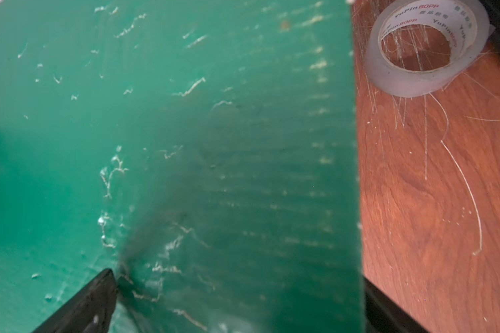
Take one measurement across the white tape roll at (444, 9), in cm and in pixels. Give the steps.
True span ≈ 9.9 cm
Edge pixels: (393, 1), (453, 77)
Apparent span = sqrt((453 - 393)^2 + (77 - 1)^2) = 97 px
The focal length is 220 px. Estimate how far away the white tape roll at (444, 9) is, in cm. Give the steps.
Depth = focal length * true span / apparent span = 220 * 9.9 / 97 = 22.5 cm
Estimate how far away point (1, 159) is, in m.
0.138
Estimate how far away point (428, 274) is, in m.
0.249
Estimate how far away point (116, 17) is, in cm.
10.1
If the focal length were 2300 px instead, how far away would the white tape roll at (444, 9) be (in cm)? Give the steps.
Depth = focal length * true span / apparent span = 2300 * 9.9 / 97 = 234.7 cm
